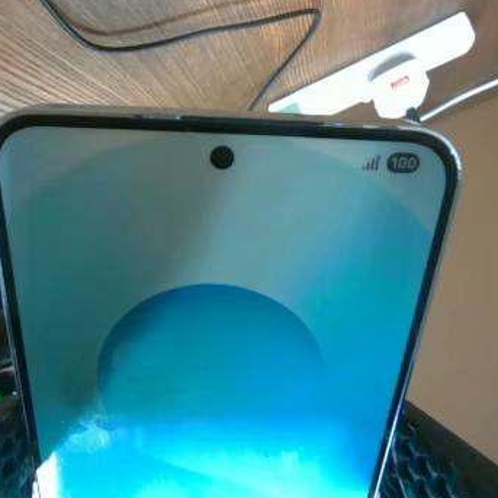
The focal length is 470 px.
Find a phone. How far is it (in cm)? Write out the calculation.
Position in the image: (219, 243)
Endpoints: (6, 310), (424, 310)
Apparent span = 424 - 6 = 418 px
Actual span ≈ 6.9 cm
Depth = focal length * actual span / apparent span = 470 * 6.9 / 418 = 7.8 cm
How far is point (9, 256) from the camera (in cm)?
7.5
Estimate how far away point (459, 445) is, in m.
0.073
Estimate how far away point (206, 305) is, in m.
0.077
